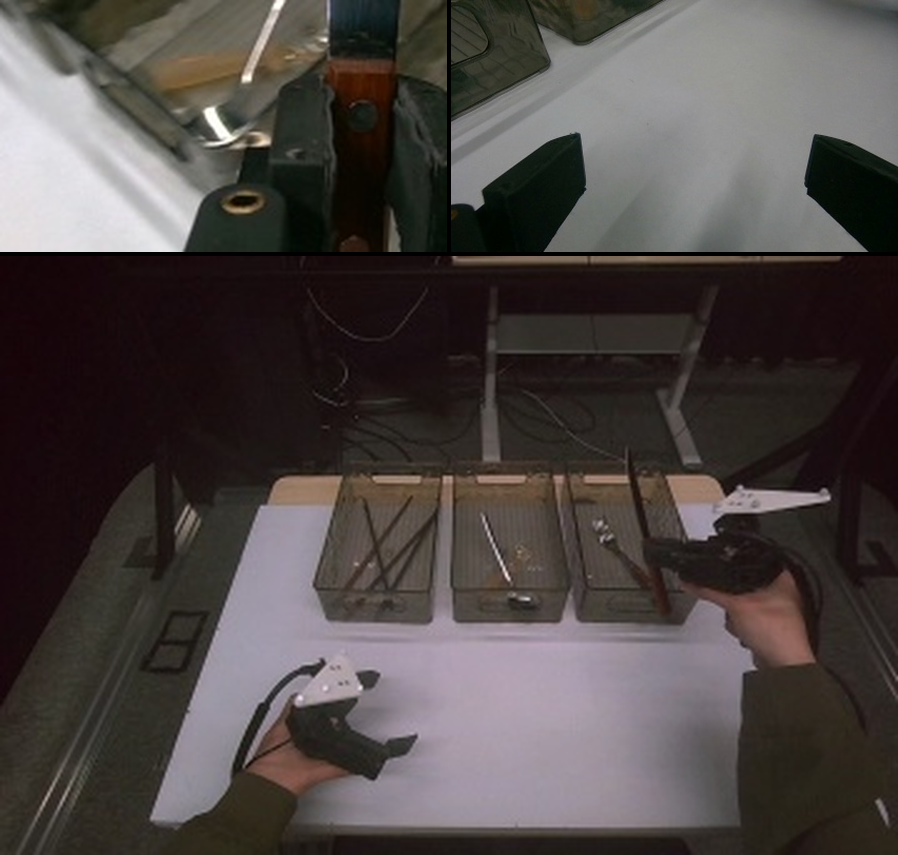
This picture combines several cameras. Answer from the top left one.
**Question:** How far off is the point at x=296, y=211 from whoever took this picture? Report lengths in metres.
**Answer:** Depth: 0.072m.

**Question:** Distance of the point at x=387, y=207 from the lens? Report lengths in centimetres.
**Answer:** 9.0cm from the camera.

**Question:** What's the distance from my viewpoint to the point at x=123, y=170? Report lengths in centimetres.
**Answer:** The point at x=123, y=170 sits about 31.7cm away.

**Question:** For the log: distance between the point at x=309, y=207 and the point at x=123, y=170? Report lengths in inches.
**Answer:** My estimate is 10.0in.

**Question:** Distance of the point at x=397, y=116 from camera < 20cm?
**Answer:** Yes

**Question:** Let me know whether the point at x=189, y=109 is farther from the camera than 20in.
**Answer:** No

